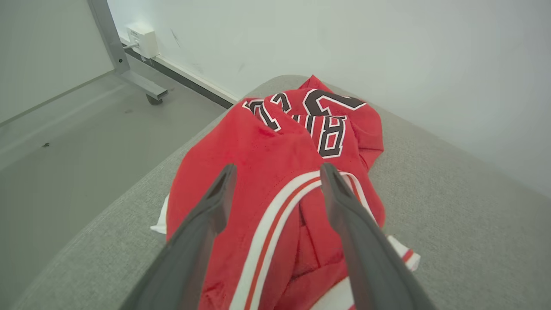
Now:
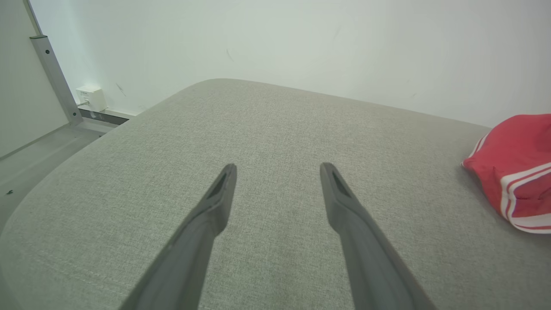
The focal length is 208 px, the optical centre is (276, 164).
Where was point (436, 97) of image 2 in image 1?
out of view
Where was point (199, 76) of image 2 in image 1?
[275, 52]
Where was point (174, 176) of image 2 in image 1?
out of view
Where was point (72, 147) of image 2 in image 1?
[115, 96]
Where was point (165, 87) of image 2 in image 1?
[228, 52]
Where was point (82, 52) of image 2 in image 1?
out of view
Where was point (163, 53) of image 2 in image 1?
[236, 7]
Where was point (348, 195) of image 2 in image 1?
on the gripper
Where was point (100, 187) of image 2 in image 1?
out of view
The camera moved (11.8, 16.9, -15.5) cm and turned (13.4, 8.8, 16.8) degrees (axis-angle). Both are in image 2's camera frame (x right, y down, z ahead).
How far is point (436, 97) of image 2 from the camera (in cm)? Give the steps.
Same point in image 1: out of view, so can't triangulate
Estimated depth ≈ 60.4 cm
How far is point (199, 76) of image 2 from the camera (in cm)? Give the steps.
Same point in image 1: (275, 52)
Lens distortion: small
Without the rotation = (275, 52) rotated by (-13.4, -8.8, -16.8) degrees = (221, 115)
Shift in y = 115 - 76 = 39 px
Pixels from centre = 115 - 164 = -49 px
Depth = (focal length · move down - pixels from centre · move ahead) / shift = (208 · 16.9 - (-49) · (-15.5)) / 39 = (3515.2 - 759.5) / 39 = 2755.7 / 39 = 70.7 cm
